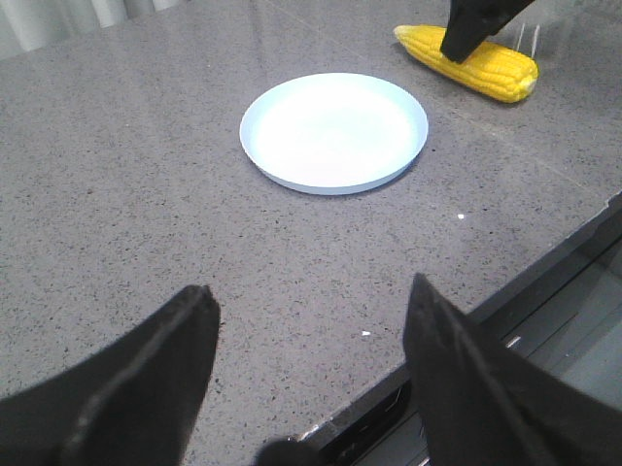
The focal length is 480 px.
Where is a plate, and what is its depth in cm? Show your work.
Position in the image: (328, 133)
Endpoints: (240, 133), (427, 133)
Span in the image = 427 − 240 = 187 px
Real span ≈ 17.9 cm
Distance from the camera = focal length × real span / span in the image = 480 × 17.9 / 187 = 45.9 cm
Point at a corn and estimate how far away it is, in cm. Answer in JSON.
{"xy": [496, 70], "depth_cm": 48.5}
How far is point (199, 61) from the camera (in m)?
0.606
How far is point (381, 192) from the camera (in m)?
0.425
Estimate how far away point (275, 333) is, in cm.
33.5
